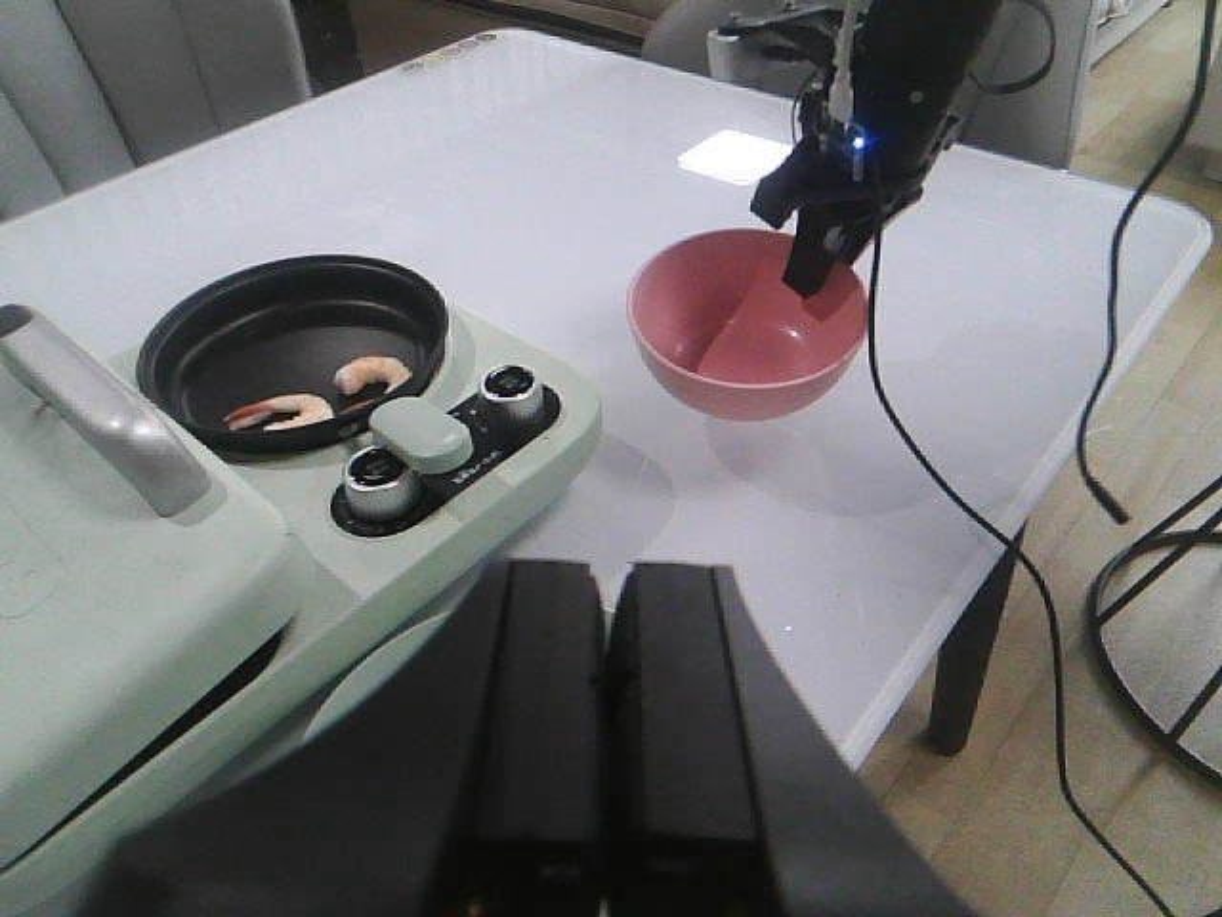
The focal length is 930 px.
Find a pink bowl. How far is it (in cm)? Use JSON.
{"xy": [732, 342], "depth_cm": 58.9}
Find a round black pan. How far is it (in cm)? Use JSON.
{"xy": [264, 333], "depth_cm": 57.2}
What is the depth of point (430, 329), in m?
0.55
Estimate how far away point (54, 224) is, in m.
0.80
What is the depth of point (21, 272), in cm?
73.9
